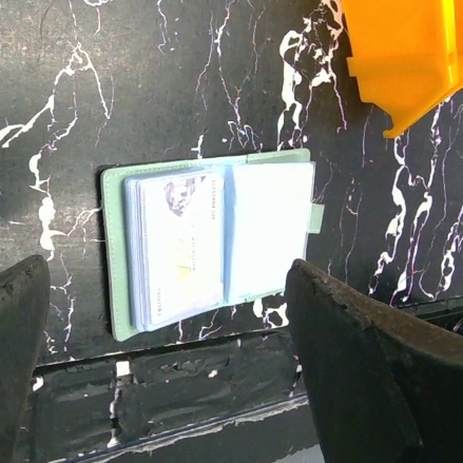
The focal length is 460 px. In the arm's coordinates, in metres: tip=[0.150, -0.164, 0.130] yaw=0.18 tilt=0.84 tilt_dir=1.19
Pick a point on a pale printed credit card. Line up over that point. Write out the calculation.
Pale printed credit card: pixel (182, 217)
Going straight down, the gripper lands at: (56, 210)
Offset right in the image ≈ 0.071 m
Offset up in the image ≈ -0.009 m
Image right, in the arm's axes = (cos(yaw), sin(yaw)) = (cos(0.18), sin(0.18)) = (0.984, 0.179)
Image up, in the arm's axes = (-sin(yaw), cos(yaw)) = (-0.179, 0.984)
Move = offset right × image right + offset up × image up = 0.071 × (0.984, 0.179) + (-0.009) × (-0.179, 0.984) = (0.071, 0.004) m
New position = tip + move = (0.150, -0.164) + (0.071, 0.004) = (0.221, -0.160) m
Distance to move = √(0.071² + 0.004²) = 0.071 m
Lined up before the move (within 0.02 m)? 0.071 ≥ 0.02, so no
